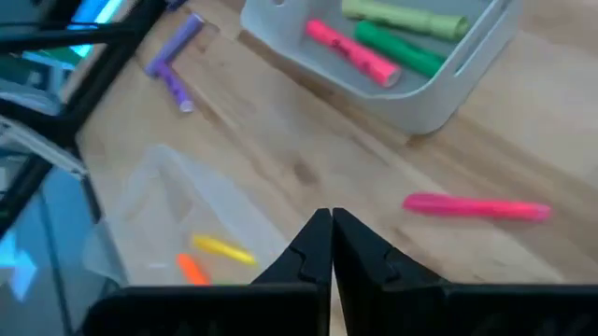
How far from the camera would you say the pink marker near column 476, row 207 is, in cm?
20.6
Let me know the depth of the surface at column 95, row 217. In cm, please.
45.1
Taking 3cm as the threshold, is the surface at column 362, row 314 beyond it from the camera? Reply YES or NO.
YES.
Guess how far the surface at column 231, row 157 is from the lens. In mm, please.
347
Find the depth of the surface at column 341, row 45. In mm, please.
290
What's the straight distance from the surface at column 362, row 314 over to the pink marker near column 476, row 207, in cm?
17.4
